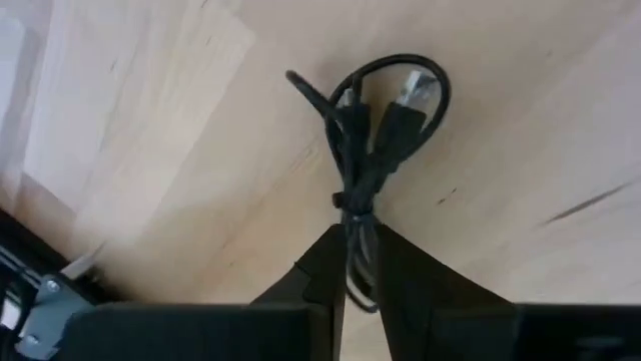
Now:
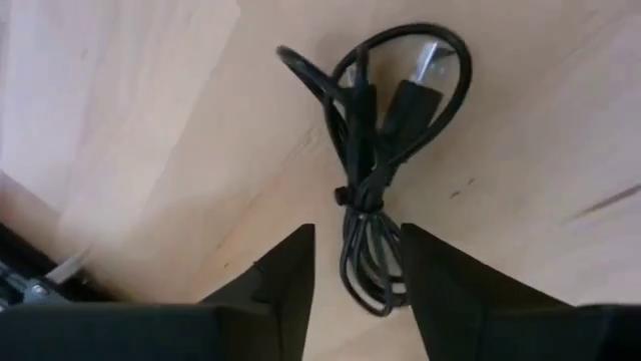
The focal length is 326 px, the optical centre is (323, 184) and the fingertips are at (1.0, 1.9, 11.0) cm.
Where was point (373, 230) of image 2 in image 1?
[365, 231]
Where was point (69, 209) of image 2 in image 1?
[85, 210]
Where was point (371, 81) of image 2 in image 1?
[365, 101]
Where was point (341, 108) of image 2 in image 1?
[339, 125]
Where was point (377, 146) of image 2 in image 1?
[369, 157]
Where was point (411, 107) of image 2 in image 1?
[398, 125]
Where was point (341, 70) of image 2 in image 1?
[339, 94]
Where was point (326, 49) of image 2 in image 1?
[328, 71]
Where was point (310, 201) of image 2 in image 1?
[312, 204]
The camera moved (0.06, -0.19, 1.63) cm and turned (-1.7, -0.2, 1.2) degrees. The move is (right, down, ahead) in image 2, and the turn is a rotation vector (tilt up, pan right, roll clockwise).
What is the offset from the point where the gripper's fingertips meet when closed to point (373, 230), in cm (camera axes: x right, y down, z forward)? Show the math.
Match in image 1: (365, 231)
Lens distortion: small
Without the rotation = (365, 231) rotated by (1.7, 0.2, -1.2) degrees = (367, 220)
Disparity in y = 220 - 230 = -10 px
Pixels from centre = 220 - 184 = 36 px
Depth = (focal length * move down - pixels from centre * move ahead) / disparity = (326 * (-0.19) - 36 * 1.63) / (-10) = (-61.94 - 58.68) / (-10) = -120.62 / (-10) = 12.1 cm
Right of the camera = (x - centre x) * depth / focal length = (373 - 323) * 12.1 / 326 = 1.9 cm
Down from the camera = (y - centre y) * depth / focal length = (230 - 184) * 12.1 / 326 = 1.7 cm
Offset = (right, down, depth) - fingertips = (1.9, 1.7, 12.1) - (1.0, 1.9, 11.0) = (0.9, -0.2, 1.1) cm
Would the fingertips close on that exact spot? maybe
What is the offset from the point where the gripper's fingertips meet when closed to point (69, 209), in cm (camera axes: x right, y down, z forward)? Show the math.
Match in image 1: (85, 210)
Lens distortion: small
Without the rotation = (85, 210) rotated by (1.7, 0.2, -1.2) degrees = (88, 205)
Disparity in x = 88 - 69 = 19 px
Pixels from centre = 88 - 323 = -235 px
Depth = (focal length * move right - pixels from centre * move ahead) / disparity = (326 * 0.06 - (-235) * 1.63) / 19 = (19.56 - (-383.05)) / 19 = 402.61 / 19 = 21.2 cm
Right of the camera: about -16.8 cm
Down from the camera: about 1.7 cm
Offset = (right, down, depth) - fingertips = (-16.8, 1.7, 21.2) - (1.0, 1.9, 11.0) = (-17.8, -0.2, 10.2) cm
Would the fingertips close on that exact spot? no
